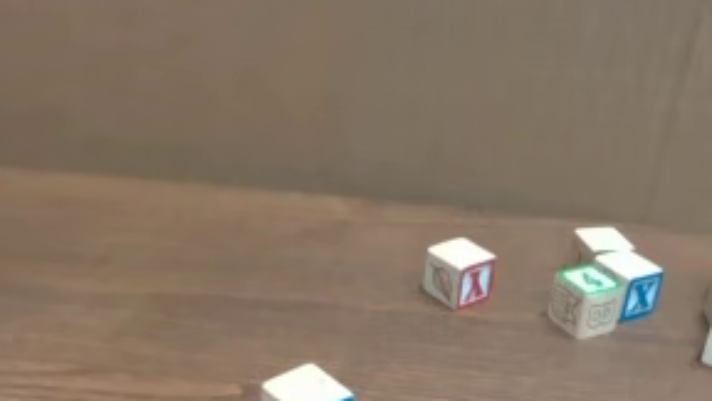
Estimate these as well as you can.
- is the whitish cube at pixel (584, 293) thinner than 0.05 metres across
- Yes.
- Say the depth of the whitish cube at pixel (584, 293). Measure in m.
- ~0.453 metres.
